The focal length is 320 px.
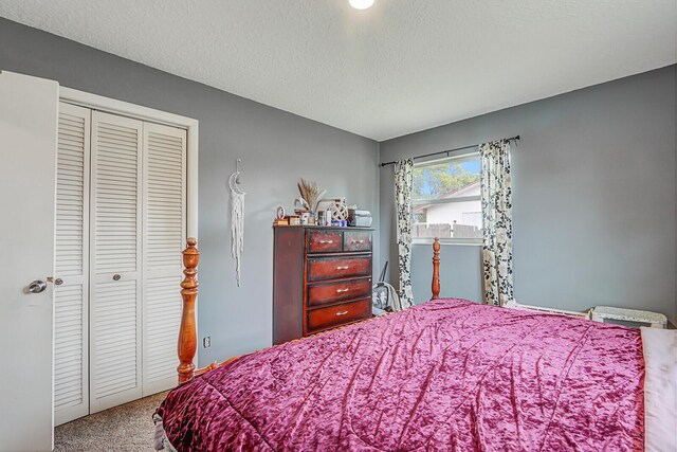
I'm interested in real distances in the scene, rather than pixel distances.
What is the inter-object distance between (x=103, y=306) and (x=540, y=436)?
9.11 ft

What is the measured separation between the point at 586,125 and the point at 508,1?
5.80 ft

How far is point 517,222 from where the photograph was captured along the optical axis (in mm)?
3369

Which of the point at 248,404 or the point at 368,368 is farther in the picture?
the point at 368,368

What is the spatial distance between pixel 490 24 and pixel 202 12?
5.92 feet

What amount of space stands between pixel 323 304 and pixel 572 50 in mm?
2833

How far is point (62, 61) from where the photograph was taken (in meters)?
2.24

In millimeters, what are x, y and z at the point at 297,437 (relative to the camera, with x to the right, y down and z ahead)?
(-100, 518, 785)

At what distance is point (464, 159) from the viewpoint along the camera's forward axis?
3883mm

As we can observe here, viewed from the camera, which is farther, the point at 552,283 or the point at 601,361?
the point at 552,283

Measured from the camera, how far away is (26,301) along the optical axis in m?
1.85

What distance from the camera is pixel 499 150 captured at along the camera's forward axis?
136 inches

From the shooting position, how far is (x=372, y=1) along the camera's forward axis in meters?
1.83

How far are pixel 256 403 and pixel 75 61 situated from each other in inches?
107

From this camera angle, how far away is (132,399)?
2529 mm

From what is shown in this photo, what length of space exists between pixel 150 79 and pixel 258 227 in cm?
156

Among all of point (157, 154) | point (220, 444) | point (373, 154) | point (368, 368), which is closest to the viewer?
point (220, 444)

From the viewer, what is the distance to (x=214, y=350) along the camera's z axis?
2953 mm

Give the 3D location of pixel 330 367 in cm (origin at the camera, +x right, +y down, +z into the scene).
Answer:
(-3, 53, 120)

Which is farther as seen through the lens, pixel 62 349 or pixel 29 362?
pixel 62 349

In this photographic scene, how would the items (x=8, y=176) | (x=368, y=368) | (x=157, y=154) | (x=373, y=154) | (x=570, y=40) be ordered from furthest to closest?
(x=373, y=154)
(x=157, y=154)
(x=570, y=40)
(x=8, y=176)
(x=368, y=368)

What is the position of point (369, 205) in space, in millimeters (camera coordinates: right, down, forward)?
(445, -287, 4574)

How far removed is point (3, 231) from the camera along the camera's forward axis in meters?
1.80
